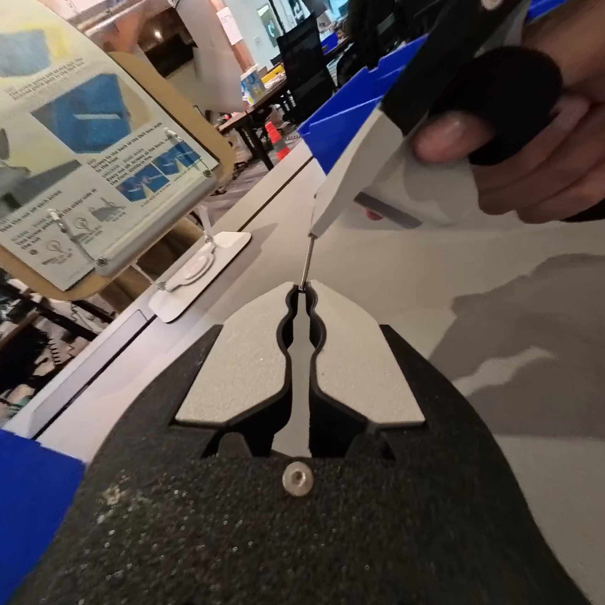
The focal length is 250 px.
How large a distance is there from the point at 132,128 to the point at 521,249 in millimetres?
500

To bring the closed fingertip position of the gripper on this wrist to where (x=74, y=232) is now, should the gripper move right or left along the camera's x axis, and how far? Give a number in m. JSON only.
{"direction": "left", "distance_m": 0.298}

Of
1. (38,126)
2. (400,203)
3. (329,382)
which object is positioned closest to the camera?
(329,382)

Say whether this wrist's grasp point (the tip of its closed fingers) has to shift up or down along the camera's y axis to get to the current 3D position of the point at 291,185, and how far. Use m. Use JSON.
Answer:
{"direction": "up", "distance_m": 0.254}

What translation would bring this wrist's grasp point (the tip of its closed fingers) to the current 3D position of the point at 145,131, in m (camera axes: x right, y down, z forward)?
(-0.230, -0.243, 0.231)

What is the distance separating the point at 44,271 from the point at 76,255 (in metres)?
0.038

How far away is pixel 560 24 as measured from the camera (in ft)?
0.282

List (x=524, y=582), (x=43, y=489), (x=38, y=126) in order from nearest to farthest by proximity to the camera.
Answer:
(x=524, y=582), (x=43, y=489), (x=38, y=126)

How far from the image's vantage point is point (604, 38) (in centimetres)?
8.2

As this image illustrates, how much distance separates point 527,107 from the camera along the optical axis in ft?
0.273

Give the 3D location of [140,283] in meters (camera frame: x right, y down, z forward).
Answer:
(-0.941, -0.113, 1.474)

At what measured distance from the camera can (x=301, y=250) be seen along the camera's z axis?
0.368m

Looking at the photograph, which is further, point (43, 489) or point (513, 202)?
point (43, 489)

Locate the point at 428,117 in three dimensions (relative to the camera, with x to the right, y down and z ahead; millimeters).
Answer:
(49, -71, 98)

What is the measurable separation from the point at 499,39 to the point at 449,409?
0.415ft

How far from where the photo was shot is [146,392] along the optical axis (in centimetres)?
7.0

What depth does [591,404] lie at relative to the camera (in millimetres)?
129

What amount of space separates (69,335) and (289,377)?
10.220 feet

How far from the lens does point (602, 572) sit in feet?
0.325

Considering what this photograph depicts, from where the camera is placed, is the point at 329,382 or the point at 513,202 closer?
the point at 329,382

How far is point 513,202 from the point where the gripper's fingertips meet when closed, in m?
0.116

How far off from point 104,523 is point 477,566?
63mm

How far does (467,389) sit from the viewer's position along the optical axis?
0.160 m

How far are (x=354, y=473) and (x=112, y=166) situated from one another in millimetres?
468

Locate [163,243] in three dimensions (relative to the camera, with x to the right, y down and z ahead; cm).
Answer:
(-88.6, -37.7, 161.2)

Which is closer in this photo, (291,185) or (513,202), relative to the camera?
(513,202)

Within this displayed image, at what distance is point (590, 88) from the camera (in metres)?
0.092
